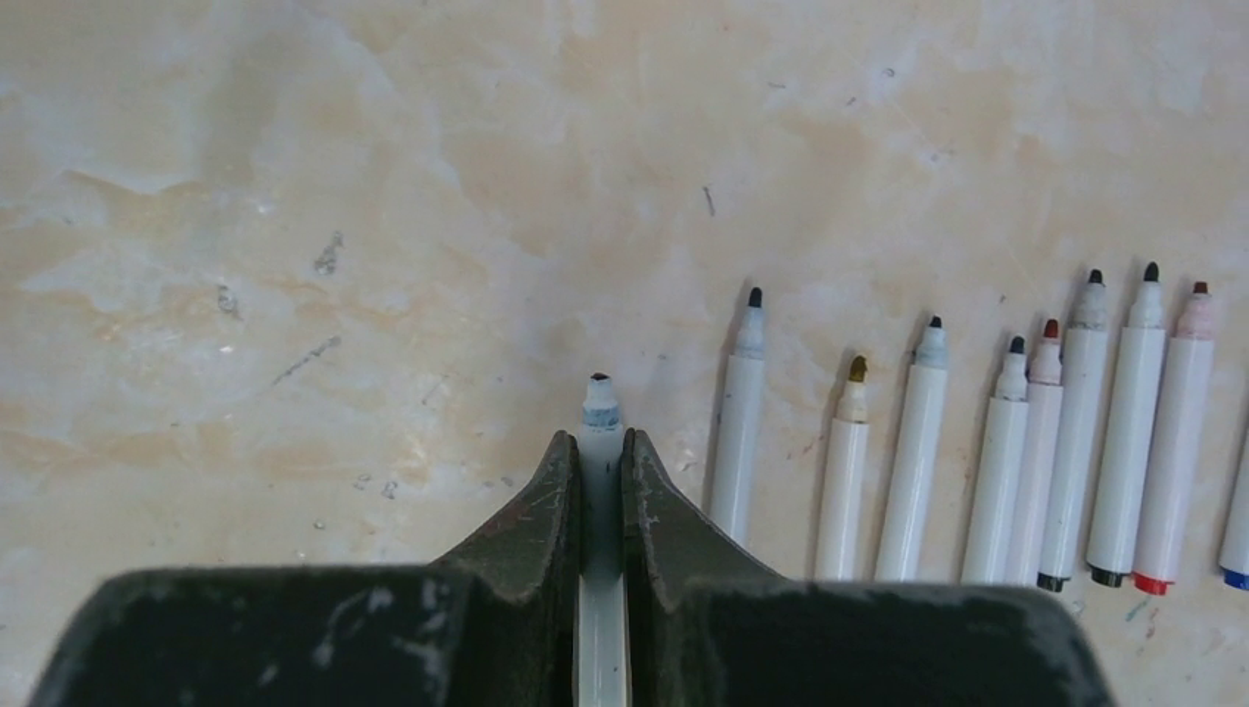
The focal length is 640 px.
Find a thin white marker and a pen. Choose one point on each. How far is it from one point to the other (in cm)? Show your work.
Thin white marker: pixel (1142, 342), depth ≈ 16.7 cm
Pen: pixel (1008, 404), depth ≈ 16.3 cm
Gap in the image plane ≈ 4.2 cm
Depth gap = 16.7 - 16.3 = 0.4 cm
Straight-line distance = sqrt(gap in the image plane^2 + depth gap^2) = sqrt(4.2^2 + 0.4^2) = 4.2 cm
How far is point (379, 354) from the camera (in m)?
0.151
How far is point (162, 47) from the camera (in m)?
0.139
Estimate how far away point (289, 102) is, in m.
0.143
